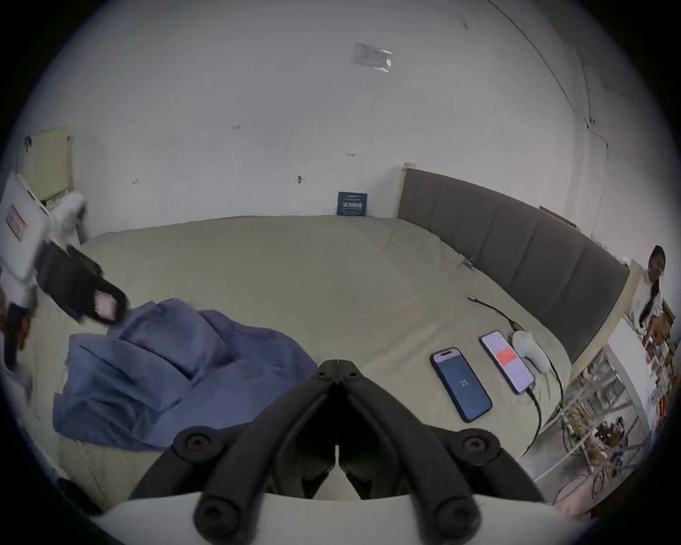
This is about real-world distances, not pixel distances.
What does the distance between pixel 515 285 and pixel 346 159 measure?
3.238 ft

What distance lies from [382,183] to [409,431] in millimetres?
1243

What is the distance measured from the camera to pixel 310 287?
48.0cm

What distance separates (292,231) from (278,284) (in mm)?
371

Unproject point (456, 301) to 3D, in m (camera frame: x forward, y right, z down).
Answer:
(0.477, 0.307, 0.077)

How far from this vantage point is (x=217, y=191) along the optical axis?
0.876 metres

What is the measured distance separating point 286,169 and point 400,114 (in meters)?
0.737

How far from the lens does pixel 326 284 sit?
498 mm

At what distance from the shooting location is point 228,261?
540 millimetres

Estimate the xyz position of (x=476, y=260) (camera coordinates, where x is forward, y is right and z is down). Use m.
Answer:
(0.625, 0.491, -0.046)

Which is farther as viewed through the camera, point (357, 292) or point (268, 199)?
point (268, 199)

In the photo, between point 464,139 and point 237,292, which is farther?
point 464,139

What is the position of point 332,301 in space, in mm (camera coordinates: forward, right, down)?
(447, -17, 64)

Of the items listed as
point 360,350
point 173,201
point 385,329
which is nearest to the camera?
point 360,350

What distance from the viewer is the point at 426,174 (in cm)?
87.5

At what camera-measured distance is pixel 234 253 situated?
0.589m

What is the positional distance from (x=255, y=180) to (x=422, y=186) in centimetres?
85.6

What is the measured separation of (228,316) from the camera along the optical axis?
36.6cm

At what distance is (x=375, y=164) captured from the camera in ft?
3.440

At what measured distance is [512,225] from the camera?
1.571 feet

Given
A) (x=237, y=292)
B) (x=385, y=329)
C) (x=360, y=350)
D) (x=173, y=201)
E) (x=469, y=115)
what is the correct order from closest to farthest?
(x=360, y=350) < (x=385, y=329) < (x=237, y=292) < (x=173, y=201) < (x=469, y=115)

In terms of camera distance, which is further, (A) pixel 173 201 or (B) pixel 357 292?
(A) pixel 173 201

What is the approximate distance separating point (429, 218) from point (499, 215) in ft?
1.213
